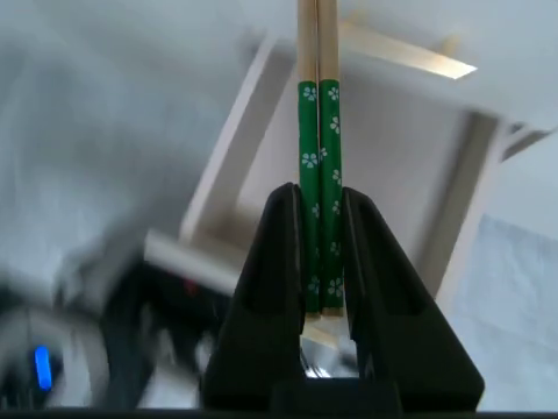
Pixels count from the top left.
1. Depth estimate for the spot at [491, 277], please. (in centimetres) No need to be exact.
86 centimeters
2. Depth estimate for the spot at [492, 381], please. (in centimetres) No need to be exact.
85 centimeters
3. Depth estimate for the spot at [197, 162], please. (in centimetres) No need to be exact.
98 centimeters
4. Depth estimate for the spot at [549, 304], please. (in centimetres) No need to be exact.
83 centimeters
5. Depth estimate for the spot at [113, 96], please. (in centimetres) No need to be exact.
102 centimeters
6. Depth estimate for the spot at [61, 254], please. (in centimetres) No need to be exact.
105 centimeters
7. Say the depth of the spot at [505, 265]. (in centimetres) No need to be exact.
85 centimeters
